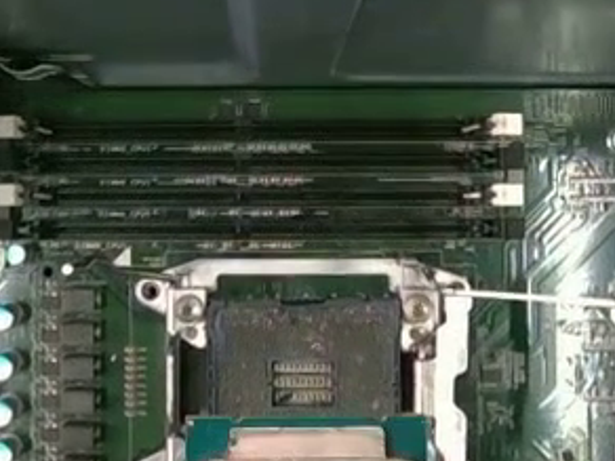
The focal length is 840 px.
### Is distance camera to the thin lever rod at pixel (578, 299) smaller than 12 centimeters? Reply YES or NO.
NO

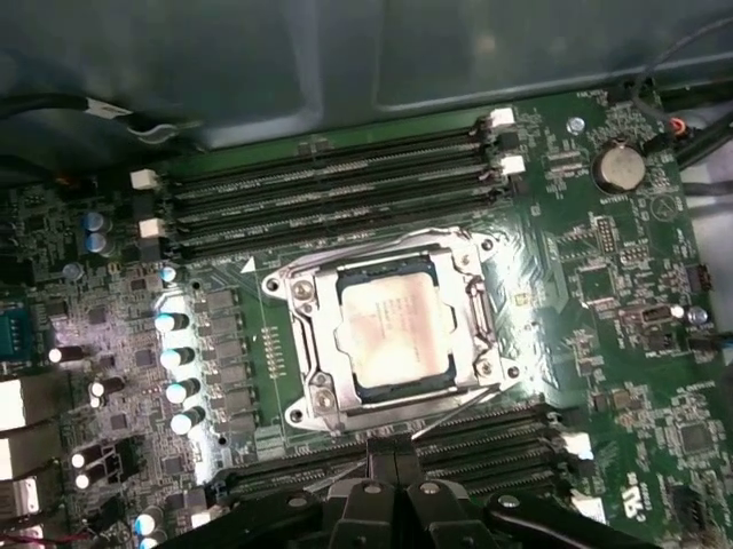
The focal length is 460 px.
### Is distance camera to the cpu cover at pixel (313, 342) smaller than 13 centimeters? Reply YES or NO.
NO

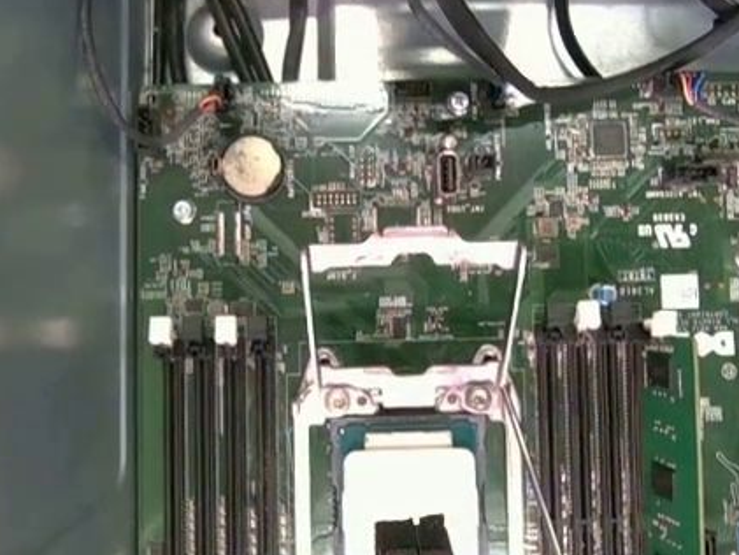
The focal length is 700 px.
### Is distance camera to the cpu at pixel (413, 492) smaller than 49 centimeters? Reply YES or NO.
YES

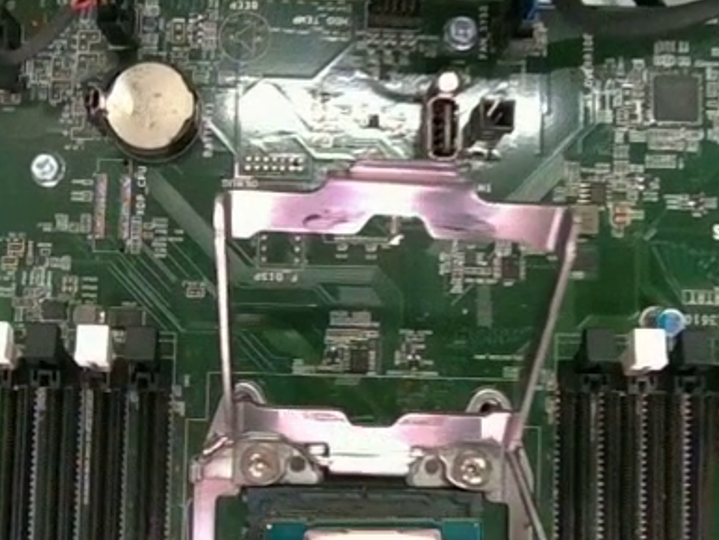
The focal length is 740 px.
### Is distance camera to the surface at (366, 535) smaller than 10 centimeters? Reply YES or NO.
NO

